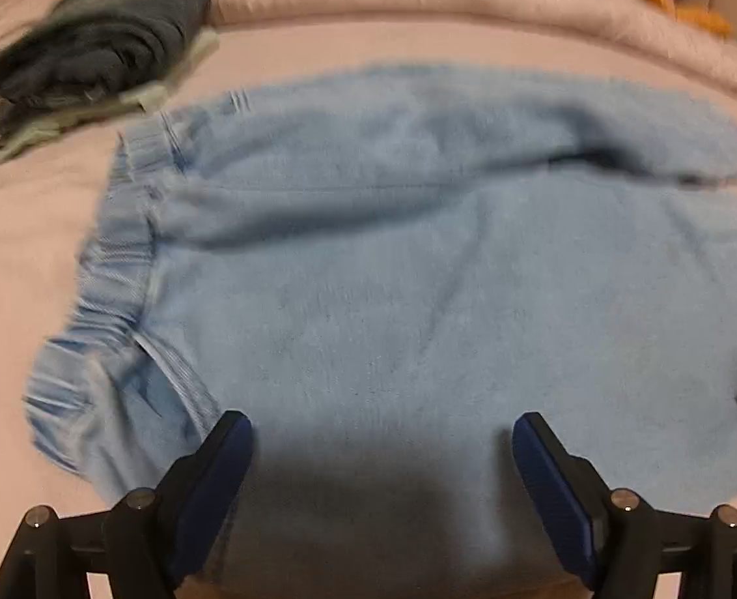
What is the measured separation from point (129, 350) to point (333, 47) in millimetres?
329

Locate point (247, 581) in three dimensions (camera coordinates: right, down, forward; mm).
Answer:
(-36, 81, 90)

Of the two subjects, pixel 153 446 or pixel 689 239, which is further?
pixel 689 239

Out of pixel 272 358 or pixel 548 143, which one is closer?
pixel 272 358

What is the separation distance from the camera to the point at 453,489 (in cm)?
10.7

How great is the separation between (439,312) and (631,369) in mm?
78

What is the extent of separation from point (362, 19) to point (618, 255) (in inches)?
16.10

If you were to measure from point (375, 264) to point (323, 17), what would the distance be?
1.307 feet

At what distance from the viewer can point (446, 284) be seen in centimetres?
15.1

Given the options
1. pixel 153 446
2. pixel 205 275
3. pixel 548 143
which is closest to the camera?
pixel 153 446

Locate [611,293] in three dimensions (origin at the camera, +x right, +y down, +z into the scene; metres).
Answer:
(0.101, -0.003, 0.144)

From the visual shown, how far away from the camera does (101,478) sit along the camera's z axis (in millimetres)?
102

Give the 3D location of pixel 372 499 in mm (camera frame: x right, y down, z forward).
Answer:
(1, 58, 106)

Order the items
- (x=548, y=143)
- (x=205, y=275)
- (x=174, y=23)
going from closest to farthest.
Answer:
(x=205, y=275), (x=548, y=143), (x=174, y=23)

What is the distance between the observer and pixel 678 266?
0.146m

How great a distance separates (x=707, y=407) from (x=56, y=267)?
12.07 inches

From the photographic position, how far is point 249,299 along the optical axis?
147 mm

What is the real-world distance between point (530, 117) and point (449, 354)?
14.3 centimetres

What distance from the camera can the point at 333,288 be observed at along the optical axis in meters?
0.150

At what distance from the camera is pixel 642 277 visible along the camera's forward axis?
0.145 metres

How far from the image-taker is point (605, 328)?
0.445ft

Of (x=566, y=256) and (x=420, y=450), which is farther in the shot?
(x=566, y=256)

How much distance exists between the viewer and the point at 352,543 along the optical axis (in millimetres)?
98
